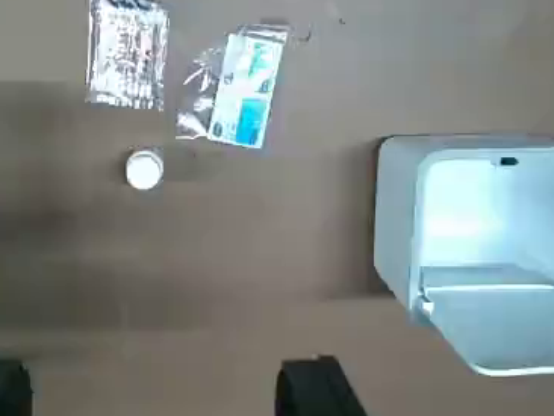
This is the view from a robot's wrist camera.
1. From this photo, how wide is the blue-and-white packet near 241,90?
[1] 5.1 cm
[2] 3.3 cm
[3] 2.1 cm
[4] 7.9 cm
4
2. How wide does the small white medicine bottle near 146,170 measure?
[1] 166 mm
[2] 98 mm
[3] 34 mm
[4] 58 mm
3
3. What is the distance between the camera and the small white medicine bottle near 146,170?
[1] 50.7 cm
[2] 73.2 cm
1
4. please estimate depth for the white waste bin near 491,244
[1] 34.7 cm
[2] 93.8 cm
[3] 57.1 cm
3
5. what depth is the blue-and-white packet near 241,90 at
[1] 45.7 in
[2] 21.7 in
2
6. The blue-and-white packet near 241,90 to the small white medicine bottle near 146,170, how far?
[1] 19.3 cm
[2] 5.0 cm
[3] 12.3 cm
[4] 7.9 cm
3
